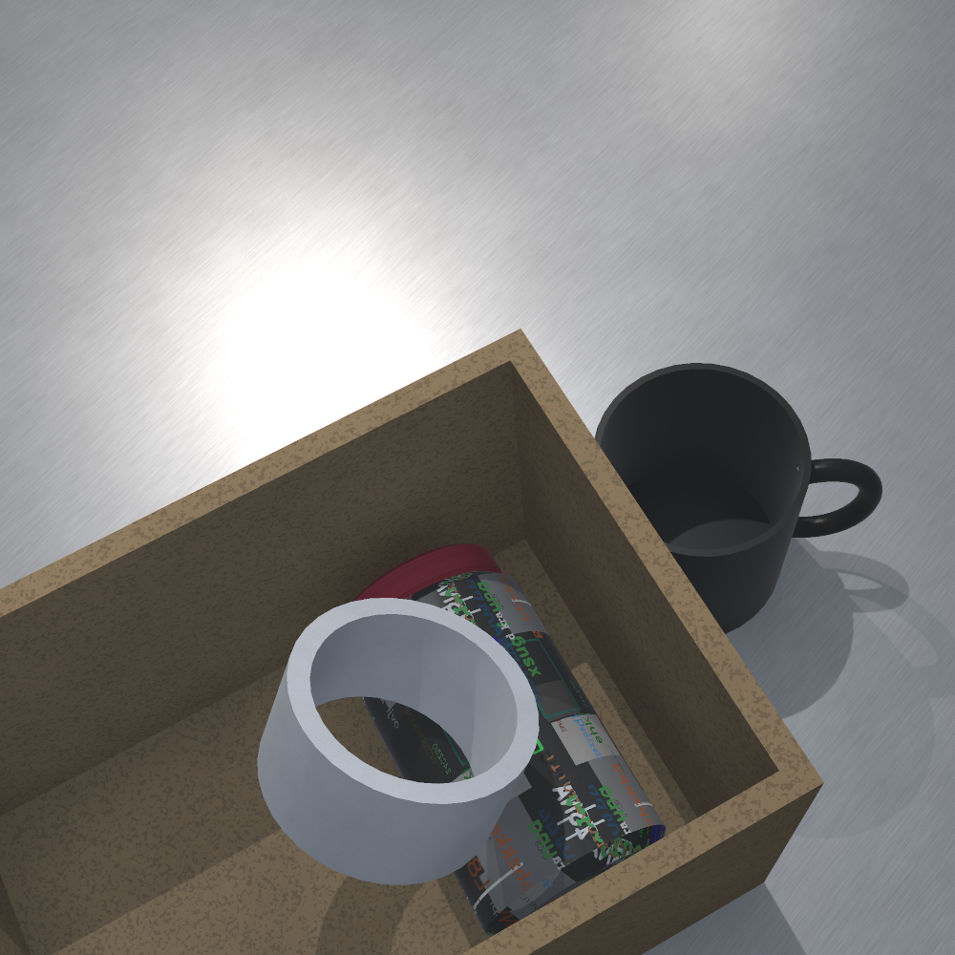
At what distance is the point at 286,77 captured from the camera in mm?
834

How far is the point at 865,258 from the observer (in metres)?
0.76

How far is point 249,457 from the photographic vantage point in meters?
0.73

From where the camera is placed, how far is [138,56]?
0.85 meters

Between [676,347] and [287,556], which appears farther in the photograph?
[676,347]

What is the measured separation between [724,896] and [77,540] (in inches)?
13.80

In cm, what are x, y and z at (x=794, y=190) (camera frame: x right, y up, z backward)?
(17.0, 15.4, -77.6)

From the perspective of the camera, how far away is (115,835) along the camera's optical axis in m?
0.64

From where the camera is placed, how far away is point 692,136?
2.614ft

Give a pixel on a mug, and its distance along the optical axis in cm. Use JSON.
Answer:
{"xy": [725, 478], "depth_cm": 70.0}

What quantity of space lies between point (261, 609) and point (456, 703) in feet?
0.34

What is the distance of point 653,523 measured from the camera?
692mm

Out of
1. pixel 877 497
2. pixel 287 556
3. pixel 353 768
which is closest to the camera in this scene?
pixel 353 768

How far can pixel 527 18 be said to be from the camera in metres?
0.84

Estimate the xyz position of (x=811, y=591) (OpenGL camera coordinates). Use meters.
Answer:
(0.156, -0.053, -0.676)

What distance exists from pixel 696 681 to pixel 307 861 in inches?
8.46

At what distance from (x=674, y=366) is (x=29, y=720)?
12.03 inches

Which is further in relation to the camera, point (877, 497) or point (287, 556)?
point (877, 497)
